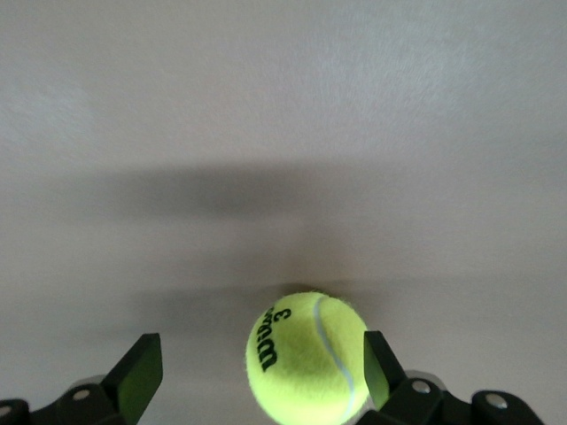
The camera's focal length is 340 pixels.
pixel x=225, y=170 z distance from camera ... 19 centimeters
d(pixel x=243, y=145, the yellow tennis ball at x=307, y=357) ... 11 centimeters
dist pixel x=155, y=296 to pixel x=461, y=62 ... 22 centimeters
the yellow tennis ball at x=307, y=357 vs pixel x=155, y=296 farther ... pixel x=155, y=296
